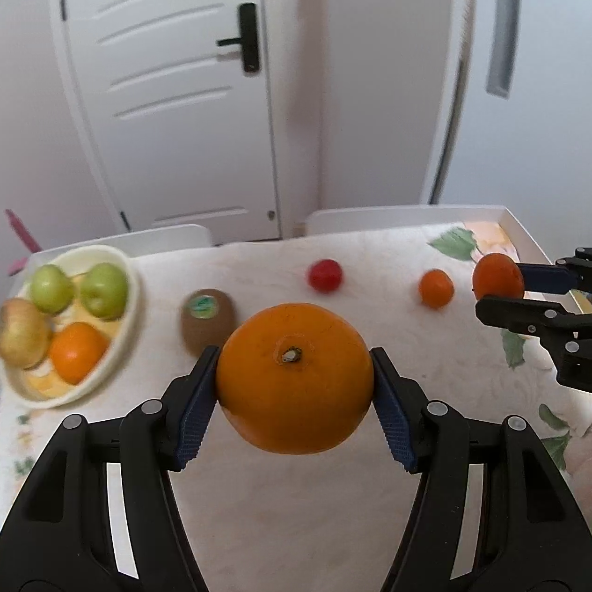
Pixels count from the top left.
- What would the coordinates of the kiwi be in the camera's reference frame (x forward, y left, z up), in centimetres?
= [21.1, 6.7, -2.5]
